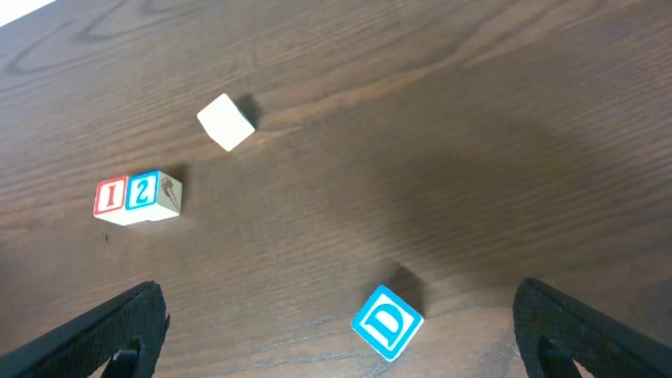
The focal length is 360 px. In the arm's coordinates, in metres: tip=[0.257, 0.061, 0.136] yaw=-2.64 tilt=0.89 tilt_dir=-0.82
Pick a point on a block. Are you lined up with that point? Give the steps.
Block: at (387, 322)
Where the gripper would land if it went straight down: (394, 324)
Gap right in the picture ≈ -0.004 m
Gap up in the picture ≈ 0.001 m
Picture right, in the arm's axes = (cos(yaw), sin(yaw)) = (cos(-2.64), sin(-2.64)) = (-0.877, -0.481)
Picture up, in the arm's axes = (-sin(yaw), cos(yaw)) = (0.481, -0.877)
Move = gap right × picture right + gap up × picture up = -0.004 × (-0.877, -0.481) + 0.001 × (0.481, -0.877) = (0.004, 0.001) m
Target = tip + move = (0.257, 0.061) + (0.004, 0.001) = (0.261, 0.062) m
Length of the move = √(0.004² + 0.001²) = 0.004 m
Lined up (within 0.02 m)? 0.004 < 0.02, so yes
